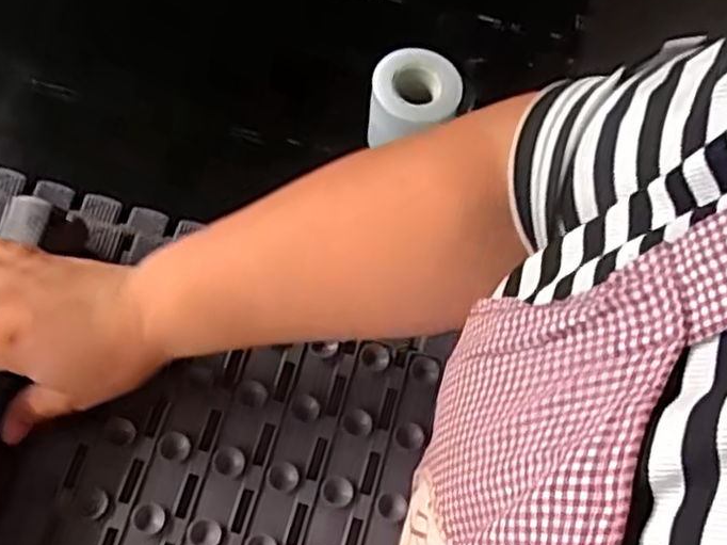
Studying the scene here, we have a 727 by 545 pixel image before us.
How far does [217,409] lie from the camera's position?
19.02 inches

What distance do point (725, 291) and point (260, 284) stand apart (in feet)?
0.807

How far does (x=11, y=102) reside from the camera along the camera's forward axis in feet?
1.994

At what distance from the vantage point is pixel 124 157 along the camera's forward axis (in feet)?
1.922

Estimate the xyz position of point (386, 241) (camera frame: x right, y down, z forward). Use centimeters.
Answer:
(1.2, -1.4, 37.3)

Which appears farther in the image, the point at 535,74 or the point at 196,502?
the point at 535,74

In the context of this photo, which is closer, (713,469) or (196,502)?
(713,469)

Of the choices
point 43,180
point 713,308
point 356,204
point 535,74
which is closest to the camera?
point 713,308

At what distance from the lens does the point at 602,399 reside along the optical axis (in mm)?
236

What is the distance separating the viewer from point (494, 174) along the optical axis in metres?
0.358

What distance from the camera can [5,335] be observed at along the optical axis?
41.8 cm

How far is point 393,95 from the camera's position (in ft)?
1.844

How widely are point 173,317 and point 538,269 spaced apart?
8.31 inches

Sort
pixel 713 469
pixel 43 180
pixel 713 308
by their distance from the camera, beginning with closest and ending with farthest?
pixel 713 469 < pixel 713 308 < pixel 43 180

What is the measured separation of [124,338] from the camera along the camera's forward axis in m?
0.428

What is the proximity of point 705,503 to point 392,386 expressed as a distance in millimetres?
312

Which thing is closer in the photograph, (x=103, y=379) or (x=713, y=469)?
(x=713, y=469)

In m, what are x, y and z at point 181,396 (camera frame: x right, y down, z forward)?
(-0.117, 0.081, 0.485)

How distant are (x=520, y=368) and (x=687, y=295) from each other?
0.231ft

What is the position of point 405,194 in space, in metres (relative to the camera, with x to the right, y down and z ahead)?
(0.021, -0.036, 0.365)

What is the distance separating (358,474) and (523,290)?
0.679 ft

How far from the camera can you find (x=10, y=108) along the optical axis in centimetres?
60.5

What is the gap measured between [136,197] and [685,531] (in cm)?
47.4
